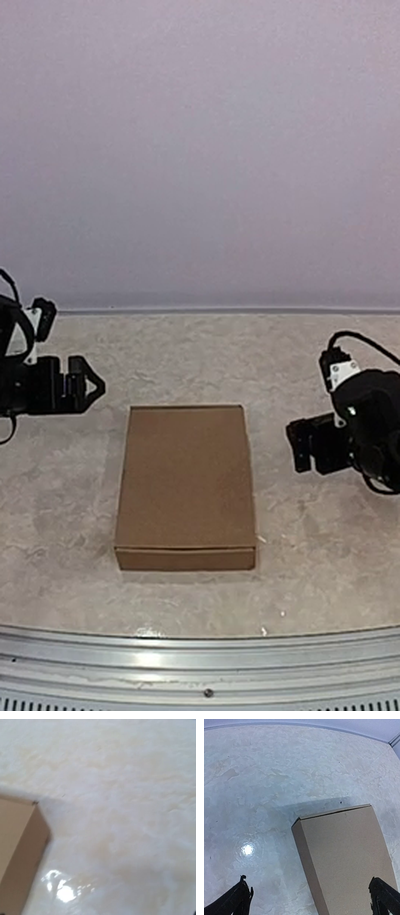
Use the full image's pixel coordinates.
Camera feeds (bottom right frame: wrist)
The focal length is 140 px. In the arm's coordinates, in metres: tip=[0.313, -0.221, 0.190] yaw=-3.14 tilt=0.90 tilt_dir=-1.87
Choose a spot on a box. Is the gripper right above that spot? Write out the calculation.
Box: at (348, 853)
Spot straight below the gripper: (275, 878)
Gap right in the picture ≈ 0.121 m
Gap up in the picture ≈ 0.044 m
Picture right, in the arm's axes = (cos(yaw), sin(yaw)) = (cos(-3.14), sin(-3.14)) = (-1.000, -0.002)
Picture up, in the arm's axes = (-sin(yaw), cos(yaw)) = (0.002, -1.000)
Move = gap right × picture right + gap up × picture up = 0.121 × (-1.000, -0.002) + 0.044 × (0.002, -1.000) = (-0.121, -0.044) m
Goal = tip + move = (0.313, -0.221) + (-0.121, -0.044) = (0.192, -0.265) m
Length of the move = √((-0.121)² + (-0.044)²) = 0.129 m
Lined up (within 0.02 m)? 0.129 ≥ 0.02, so no
